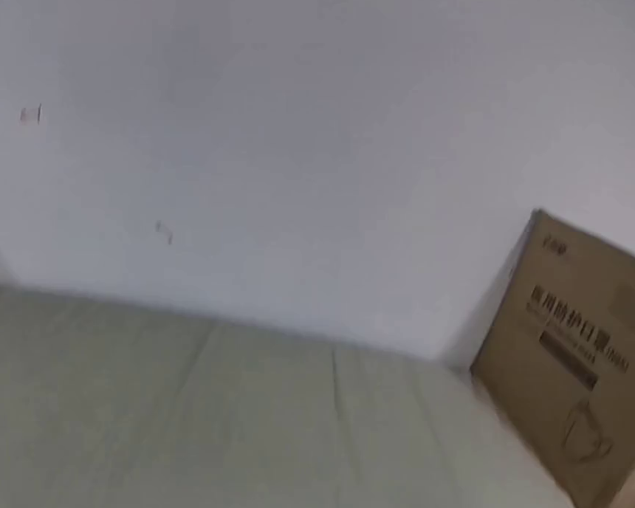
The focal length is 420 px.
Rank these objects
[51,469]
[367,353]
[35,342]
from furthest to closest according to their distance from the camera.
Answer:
[367,353]
[35,342]
[51,469]

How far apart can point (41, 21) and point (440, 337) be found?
4.090 ft

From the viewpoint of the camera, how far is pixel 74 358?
610 millimetres

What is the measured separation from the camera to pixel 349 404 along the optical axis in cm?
76.8

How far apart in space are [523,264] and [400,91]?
0.568m

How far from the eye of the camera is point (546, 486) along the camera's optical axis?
2.393 feet

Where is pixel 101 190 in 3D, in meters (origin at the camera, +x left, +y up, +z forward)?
(0.454, 0.159, 0.835)

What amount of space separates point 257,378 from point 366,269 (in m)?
0.421

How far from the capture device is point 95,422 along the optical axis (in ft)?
1.583

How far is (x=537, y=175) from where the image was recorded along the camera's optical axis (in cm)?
108.2

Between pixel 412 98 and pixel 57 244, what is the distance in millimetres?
877

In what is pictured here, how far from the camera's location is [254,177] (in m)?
0.915

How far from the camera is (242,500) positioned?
0.448 meters

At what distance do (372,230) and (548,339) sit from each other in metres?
0.517

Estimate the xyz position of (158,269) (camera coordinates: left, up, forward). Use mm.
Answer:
(359, -26, 913)

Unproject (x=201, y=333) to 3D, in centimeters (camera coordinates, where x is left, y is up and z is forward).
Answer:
(24.4, -16.4, 84.6)

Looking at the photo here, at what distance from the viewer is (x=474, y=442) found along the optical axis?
0.789m

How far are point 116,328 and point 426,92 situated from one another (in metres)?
0.865

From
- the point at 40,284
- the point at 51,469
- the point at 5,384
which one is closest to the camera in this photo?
the point at 51,469

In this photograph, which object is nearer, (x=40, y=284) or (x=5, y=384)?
(x=5, y=384)

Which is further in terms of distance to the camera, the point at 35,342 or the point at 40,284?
the point at 40,284

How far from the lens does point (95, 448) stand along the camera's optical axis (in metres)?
0.438
